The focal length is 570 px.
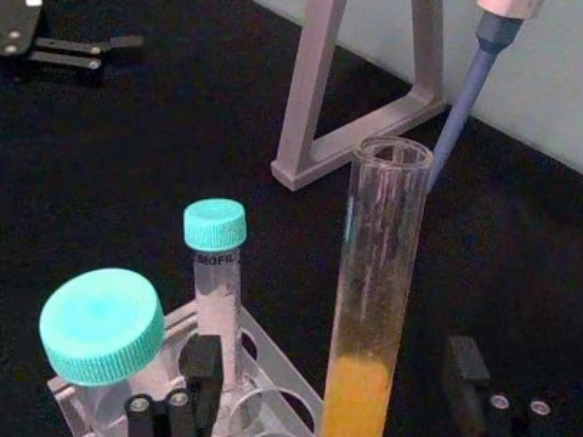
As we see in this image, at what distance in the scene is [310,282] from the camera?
33.0cm

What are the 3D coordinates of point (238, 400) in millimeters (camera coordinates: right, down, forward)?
(-19, 66, 211)

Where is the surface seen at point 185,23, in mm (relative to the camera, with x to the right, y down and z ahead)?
(-111, -205, 582)

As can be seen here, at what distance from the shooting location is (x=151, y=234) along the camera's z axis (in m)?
0.359

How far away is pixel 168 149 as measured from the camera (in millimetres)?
423

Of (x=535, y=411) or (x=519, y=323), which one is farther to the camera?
(x=519, y=323)

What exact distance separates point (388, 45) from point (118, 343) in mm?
414

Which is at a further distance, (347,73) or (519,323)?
(347,73)

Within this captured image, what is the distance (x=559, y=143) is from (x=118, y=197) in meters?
0.320

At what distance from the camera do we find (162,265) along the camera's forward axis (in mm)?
340

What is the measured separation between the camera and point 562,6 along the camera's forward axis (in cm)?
35.9

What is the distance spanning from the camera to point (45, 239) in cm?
35.5

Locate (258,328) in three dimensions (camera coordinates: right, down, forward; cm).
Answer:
(-1.3, 4.3, 22.6)

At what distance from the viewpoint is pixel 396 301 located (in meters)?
0.145

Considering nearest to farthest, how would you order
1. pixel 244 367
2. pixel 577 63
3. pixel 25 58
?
pixel 244 367, pixel 25 58, pixel 577 63

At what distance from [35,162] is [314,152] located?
203 millimetres

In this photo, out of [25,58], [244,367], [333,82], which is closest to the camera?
[244,367]

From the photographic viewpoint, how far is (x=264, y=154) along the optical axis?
1.375ft

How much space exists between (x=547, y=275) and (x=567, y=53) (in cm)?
15.6

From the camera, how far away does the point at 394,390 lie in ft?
0.935

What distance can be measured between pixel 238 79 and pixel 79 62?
0.214m

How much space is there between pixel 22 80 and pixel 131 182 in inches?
4.11

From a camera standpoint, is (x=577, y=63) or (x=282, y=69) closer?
(x=577, y=63)
